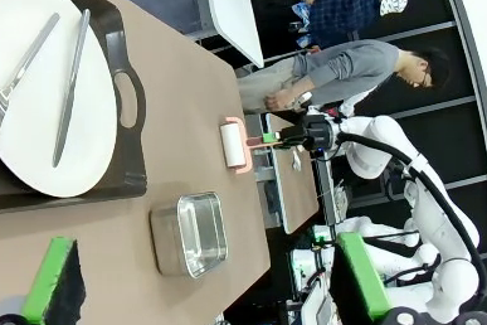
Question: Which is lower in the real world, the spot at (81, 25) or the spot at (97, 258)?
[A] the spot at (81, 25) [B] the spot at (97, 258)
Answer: B

